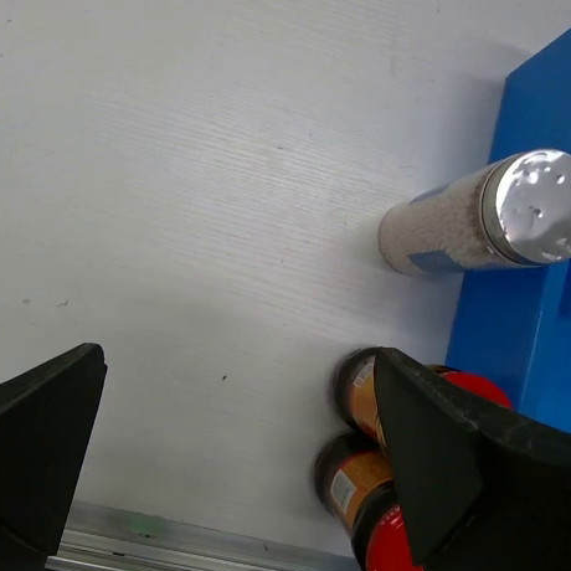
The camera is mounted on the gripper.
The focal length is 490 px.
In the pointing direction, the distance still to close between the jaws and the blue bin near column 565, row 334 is 15.4 cm.
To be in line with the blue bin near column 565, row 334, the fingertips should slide 26.3 cm right.
